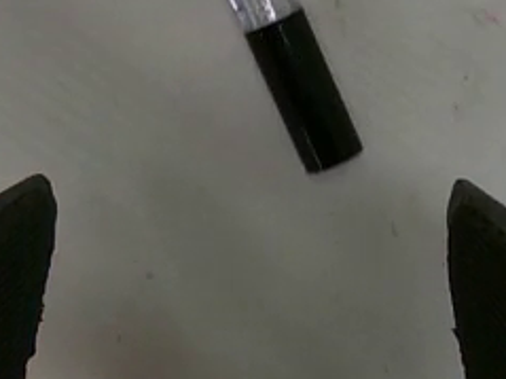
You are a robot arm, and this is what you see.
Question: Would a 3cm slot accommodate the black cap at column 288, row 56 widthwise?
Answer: yep

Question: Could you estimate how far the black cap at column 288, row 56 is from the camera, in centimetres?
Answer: about 18.0cm

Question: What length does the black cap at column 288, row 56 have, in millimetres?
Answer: about 34mm

